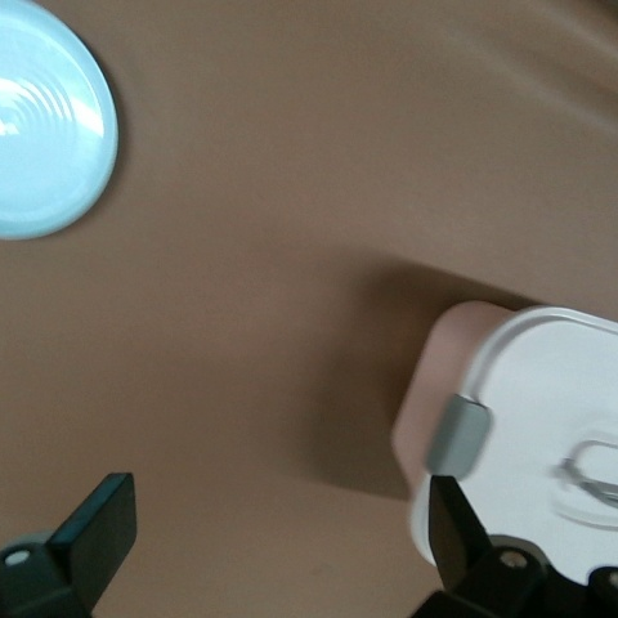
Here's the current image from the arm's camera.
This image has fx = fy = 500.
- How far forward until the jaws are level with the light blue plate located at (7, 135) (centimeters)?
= 26.0
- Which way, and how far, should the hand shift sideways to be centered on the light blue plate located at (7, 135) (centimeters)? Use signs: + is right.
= -24.2
